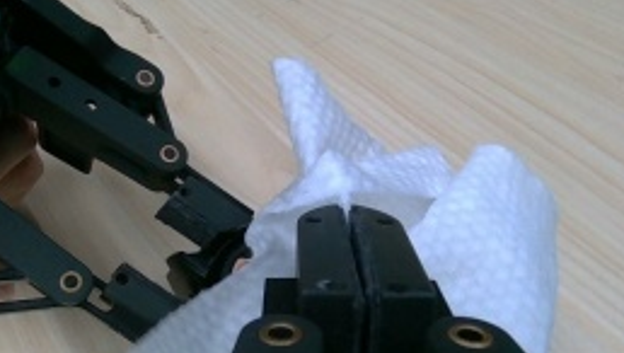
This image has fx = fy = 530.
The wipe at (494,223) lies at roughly 123 mm from the camera.
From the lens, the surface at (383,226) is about 93 mm away.
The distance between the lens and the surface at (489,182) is 129 mm.
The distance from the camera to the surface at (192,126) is 248 mm.
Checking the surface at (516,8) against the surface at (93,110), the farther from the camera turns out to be the surface at (516,8).
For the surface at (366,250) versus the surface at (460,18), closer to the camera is the surface at (366,250).
